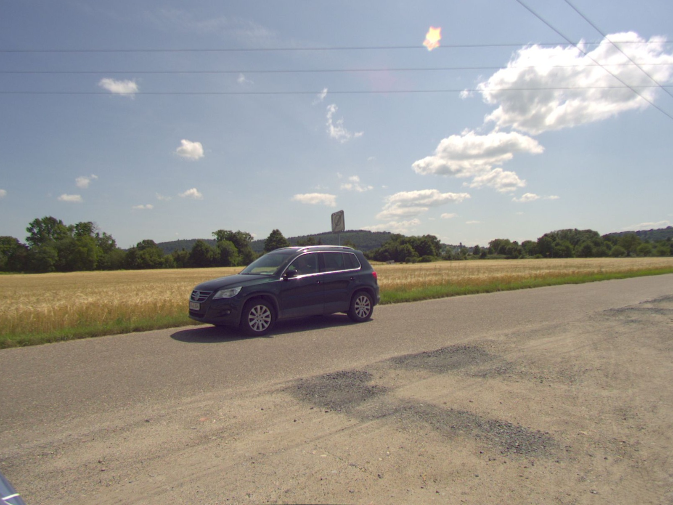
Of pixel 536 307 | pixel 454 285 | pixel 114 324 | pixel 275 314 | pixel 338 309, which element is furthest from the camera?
pixel 454 285

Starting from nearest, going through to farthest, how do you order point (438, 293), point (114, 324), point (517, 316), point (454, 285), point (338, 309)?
point (338, 309) → point (114, 324) → point (517, 316) → point (438, 293) → point (454, 285)

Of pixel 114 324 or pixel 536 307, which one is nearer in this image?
pixel 114 324

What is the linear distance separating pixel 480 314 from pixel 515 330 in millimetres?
2057

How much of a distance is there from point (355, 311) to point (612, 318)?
6040 mm

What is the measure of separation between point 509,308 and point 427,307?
85.0 inches

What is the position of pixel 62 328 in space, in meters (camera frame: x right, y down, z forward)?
(-5.20, 1.41, 7.66)

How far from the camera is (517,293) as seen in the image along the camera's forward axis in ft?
55.4

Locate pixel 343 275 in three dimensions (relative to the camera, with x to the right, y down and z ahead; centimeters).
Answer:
(15, 46, 891)

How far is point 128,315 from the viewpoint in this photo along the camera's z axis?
988 centimetres

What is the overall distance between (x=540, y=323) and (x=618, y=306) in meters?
4.84

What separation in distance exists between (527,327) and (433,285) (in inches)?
330

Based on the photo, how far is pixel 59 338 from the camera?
24.2 ft

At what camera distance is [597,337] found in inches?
302

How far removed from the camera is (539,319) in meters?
9.91

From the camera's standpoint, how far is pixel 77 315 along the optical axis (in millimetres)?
9245

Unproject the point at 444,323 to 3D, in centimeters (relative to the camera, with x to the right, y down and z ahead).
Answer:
(230, 148, 916)

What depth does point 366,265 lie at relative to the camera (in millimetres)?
9477

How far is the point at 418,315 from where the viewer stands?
10395 mm

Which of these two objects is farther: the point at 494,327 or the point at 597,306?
the point at 597,306

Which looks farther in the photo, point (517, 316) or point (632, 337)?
point (517, 316)

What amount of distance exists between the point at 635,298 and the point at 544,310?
5552mm

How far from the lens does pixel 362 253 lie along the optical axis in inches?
378
